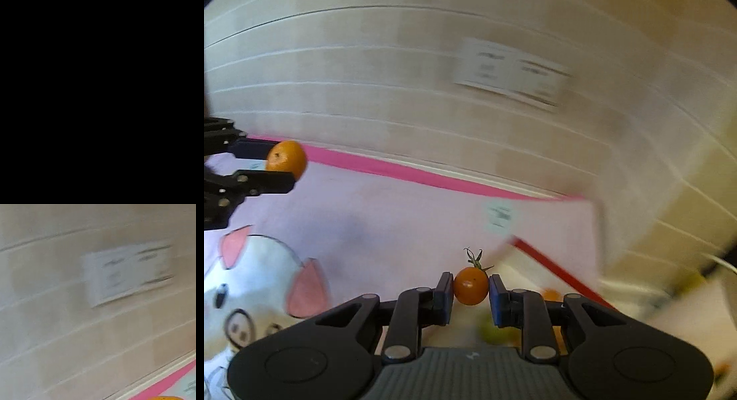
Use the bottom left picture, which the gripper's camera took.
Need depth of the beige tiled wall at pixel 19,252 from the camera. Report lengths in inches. 14.7 inches
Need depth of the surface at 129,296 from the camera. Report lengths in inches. 18.8 inches
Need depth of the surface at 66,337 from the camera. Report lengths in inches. 16.9 inches
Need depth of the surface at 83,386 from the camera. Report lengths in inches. 18.0 inches
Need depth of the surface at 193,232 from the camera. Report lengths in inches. 20.8 inches
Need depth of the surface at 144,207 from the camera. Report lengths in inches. 18.2 inches
